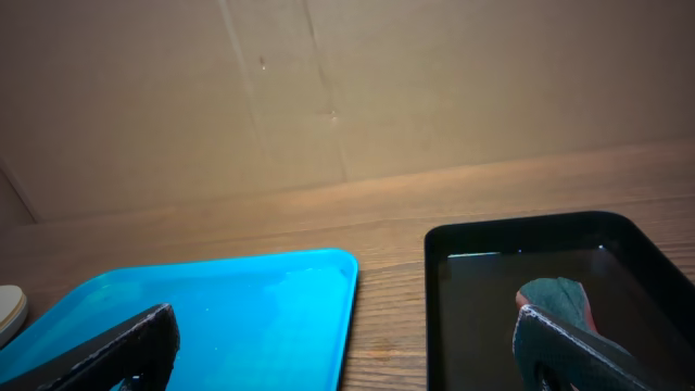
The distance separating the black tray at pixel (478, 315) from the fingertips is 257 millimeters.
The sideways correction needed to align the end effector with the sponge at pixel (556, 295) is 165 millimeters right.
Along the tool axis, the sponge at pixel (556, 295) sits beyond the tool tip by 145 millimeters.
